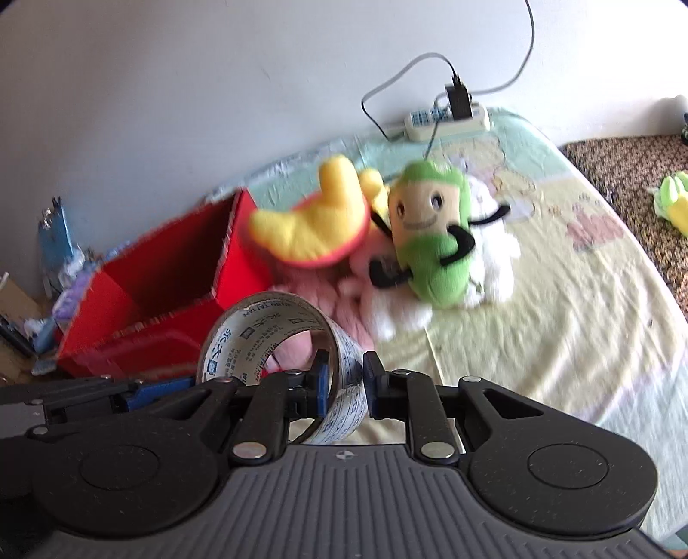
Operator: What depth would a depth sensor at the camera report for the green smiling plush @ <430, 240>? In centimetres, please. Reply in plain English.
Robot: Somewhere near 24.7 cm.
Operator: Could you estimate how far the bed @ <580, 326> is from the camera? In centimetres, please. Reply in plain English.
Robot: About 24.0 cm from the camera.
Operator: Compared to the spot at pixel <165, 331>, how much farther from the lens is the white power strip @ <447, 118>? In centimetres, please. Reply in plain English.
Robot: Around 29.7 cm deeper.
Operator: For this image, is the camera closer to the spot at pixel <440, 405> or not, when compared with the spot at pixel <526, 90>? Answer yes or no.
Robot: yes
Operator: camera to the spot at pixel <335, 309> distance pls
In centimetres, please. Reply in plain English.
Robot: The depth is 30.1 cm.
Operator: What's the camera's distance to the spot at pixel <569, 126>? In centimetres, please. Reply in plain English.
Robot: 60.6 cm, roughly.
